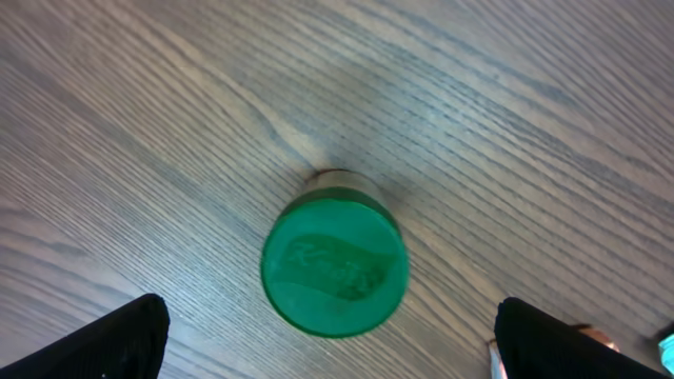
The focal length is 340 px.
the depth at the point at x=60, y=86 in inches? about 8.7 inches
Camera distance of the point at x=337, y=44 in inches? about 8.3 inches
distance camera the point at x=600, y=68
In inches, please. about 8.1 inches
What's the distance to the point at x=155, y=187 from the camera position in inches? about 9.1 inches
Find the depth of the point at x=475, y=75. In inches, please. about 8.2 inches
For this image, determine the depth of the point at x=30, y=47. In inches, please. about 8.6 inches
